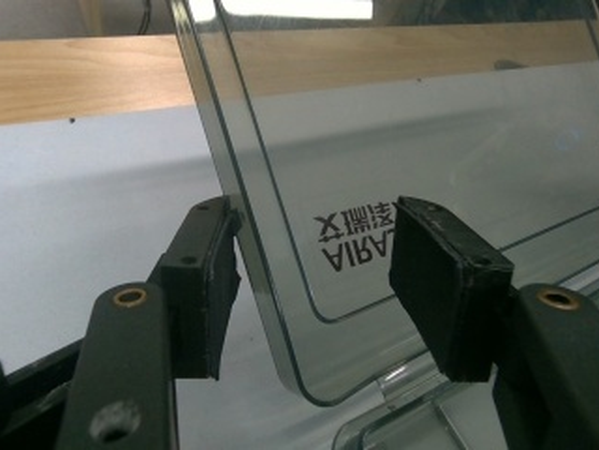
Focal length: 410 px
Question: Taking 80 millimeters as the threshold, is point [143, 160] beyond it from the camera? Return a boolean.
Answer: true

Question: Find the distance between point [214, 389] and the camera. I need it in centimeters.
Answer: 11.5 centimeters

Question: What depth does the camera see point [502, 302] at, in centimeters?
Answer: 7.6 centimeters

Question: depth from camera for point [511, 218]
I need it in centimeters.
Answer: 18.3 centimeters

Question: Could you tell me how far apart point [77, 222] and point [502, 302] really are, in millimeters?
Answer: 131 millimeters

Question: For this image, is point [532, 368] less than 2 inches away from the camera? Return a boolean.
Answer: false

